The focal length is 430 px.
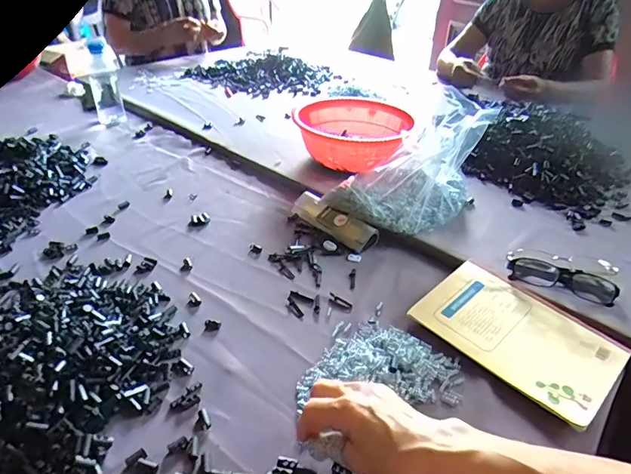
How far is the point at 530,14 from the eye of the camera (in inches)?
50.55

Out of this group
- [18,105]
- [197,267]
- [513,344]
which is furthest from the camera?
[18,105]

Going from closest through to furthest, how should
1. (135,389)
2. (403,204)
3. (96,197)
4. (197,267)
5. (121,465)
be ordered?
(121,465) → (135,389) → (197,267) → (403,204) → (96,197)

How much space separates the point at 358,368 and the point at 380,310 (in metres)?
0.106

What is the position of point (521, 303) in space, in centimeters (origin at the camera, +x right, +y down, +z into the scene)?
(25.9, 8.3, 54.6)

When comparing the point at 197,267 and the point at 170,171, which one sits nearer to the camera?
the point at 197,267

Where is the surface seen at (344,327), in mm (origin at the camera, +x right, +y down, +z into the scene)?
(35, 110, 525)

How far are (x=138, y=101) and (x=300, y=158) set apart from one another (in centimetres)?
58.4

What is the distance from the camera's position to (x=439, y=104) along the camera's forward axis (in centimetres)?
129.6

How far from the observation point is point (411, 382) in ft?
1.496

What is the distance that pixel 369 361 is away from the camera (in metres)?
0.468

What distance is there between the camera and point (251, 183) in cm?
83.2

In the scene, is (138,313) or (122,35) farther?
(122,35)

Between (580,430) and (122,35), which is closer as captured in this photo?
(580,430)

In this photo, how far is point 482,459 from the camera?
0.314 metres

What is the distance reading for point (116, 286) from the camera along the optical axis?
1.853 feet

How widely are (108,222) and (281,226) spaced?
27.9cm

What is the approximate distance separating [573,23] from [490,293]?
1132 millimetres

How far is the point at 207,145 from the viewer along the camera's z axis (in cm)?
95.4

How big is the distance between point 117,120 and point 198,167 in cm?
36.2

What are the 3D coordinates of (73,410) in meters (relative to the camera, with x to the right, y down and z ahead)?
(-0.222, 0.159, 0.397)

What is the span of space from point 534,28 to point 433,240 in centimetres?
107.3

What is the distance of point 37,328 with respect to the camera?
456mm
